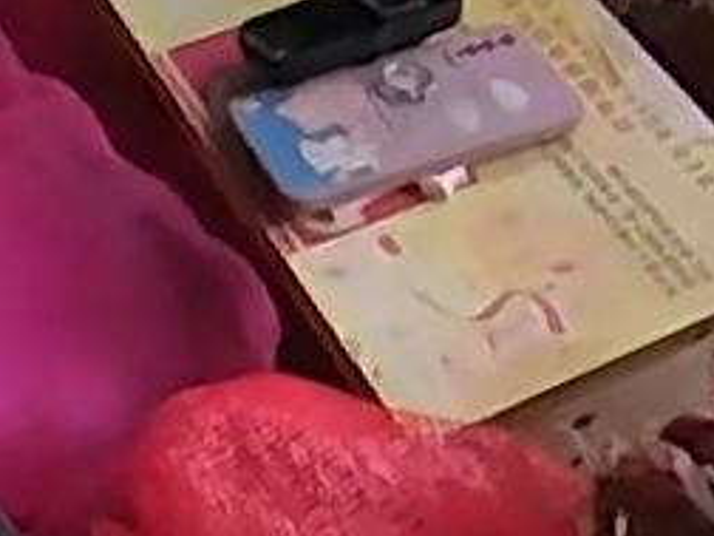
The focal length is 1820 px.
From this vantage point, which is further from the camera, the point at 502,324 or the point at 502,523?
the point at 502,324

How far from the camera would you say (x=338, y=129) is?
87.0cm

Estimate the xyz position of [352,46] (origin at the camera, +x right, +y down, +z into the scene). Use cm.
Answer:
(-0.2, -10.9, 89.2)

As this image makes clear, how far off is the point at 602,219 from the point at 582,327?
6.6cm

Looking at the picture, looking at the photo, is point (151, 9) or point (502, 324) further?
point (151, 9)

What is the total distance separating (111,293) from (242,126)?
0.109 meters

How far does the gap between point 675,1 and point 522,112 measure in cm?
26.9

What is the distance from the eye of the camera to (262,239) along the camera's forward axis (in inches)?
33.29

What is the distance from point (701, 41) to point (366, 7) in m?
0.287

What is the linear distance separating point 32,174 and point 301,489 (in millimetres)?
246

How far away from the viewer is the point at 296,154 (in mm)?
861

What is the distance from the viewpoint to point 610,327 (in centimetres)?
82.7

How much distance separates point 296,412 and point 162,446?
6.1 cm

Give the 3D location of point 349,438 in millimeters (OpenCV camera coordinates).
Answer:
(-3, 67, 724)

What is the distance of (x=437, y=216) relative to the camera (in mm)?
856

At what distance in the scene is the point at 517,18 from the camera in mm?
961

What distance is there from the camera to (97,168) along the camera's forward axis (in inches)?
34.10

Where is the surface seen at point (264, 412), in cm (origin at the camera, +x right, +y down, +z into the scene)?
(-3.6, 5.6, 71.2)

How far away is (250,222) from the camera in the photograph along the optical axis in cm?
85.2

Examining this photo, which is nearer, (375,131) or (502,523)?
(502,523)

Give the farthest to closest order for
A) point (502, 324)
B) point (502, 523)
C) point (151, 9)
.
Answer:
point (151, 9) > point (502, 324) > point (502, 523)

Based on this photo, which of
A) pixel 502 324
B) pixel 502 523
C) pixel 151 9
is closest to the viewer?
pixel 502 523

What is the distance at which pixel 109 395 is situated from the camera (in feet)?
2.644
